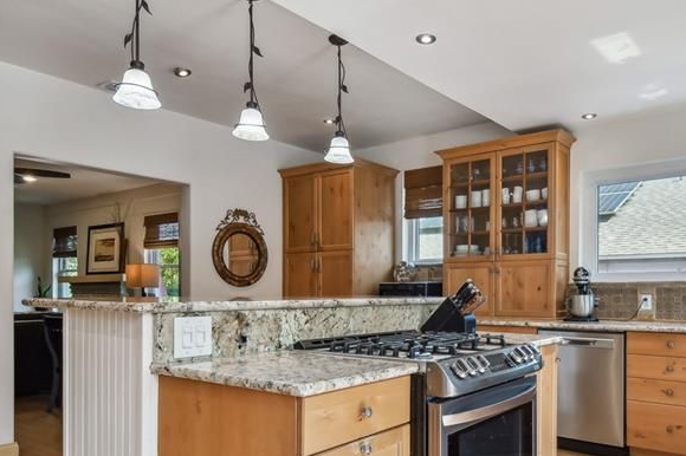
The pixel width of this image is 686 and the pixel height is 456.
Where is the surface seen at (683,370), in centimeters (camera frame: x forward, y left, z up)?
(287, -208, -86)

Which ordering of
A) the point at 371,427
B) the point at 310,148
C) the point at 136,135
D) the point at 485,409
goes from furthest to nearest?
the point at 310,148 → the point at 136,135 → the point at 485,409 → the point at 371,427

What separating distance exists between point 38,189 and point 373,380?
786 centimetres

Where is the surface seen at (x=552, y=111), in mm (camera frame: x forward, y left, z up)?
(3796, -1557, 848)

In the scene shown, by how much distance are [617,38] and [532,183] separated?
1570 millimetres

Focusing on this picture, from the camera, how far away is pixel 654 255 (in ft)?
12.3

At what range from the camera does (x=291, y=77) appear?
3.88m

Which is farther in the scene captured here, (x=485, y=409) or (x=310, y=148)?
(x=310, y=148)

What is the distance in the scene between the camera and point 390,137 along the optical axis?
5325mm

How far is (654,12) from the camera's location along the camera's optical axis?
94.1 inches

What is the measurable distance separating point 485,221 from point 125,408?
335 cm

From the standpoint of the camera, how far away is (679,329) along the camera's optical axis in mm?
2883

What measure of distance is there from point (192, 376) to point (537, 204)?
3296 millimetres

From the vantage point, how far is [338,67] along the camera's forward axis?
3.63 meters

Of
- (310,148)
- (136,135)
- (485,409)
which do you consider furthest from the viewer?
(310,148)

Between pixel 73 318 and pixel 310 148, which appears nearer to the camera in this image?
pixel 73 318

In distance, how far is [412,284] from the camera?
183 inches

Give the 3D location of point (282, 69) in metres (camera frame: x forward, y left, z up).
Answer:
(3.75, 0.37, 1.04)

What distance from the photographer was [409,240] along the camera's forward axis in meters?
5.30

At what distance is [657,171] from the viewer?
3.81 metres

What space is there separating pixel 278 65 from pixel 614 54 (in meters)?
2.08

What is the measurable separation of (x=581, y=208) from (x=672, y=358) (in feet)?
4.99

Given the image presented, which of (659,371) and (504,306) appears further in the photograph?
(504,306)
